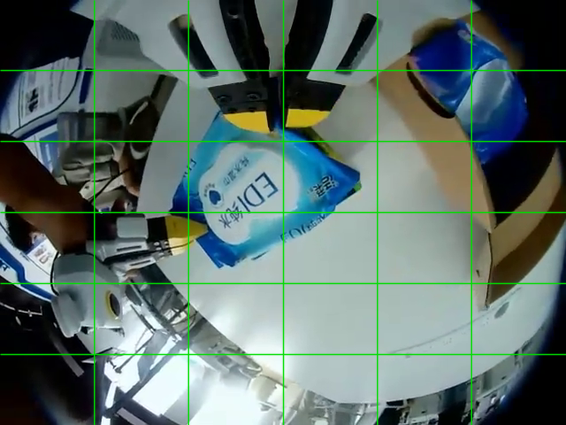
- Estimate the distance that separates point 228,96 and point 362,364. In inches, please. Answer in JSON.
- {"value_in": 19}
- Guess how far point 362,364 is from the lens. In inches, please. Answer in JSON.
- {"value_in": 11}
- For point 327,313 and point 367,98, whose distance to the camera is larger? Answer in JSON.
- {"value": "point 327,313"}
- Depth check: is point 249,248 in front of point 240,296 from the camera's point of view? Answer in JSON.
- {"value": true}
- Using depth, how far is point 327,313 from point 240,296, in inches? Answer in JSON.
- {"value_in": 6}
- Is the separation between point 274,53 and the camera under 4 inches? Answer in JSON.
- {"value": false}
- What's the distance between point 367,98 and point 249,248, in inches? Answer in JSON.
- {"value_in": 7}
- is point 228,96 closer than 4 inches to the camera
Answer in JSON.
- {"value": true}
